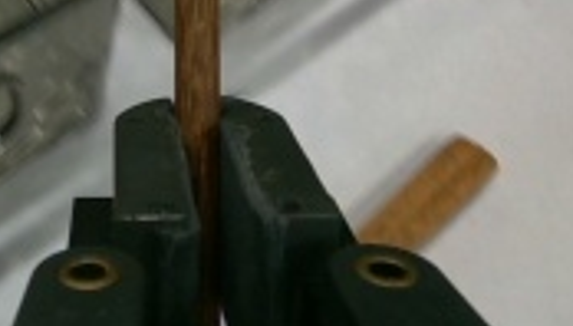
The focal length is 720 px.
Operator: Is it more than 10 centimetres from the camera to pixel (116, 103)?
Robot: Yep.
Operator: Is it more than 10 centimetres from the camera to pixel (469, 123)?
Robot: Yep.
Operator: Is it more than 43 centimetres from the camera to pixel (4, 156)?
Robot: Nope.
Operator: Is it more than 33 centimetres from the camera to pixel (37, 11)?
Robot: Nope.
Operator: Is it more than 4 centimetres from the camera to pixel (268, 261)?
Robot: Yep.
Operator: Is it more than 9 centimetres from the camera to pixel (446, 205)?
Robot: Yep.
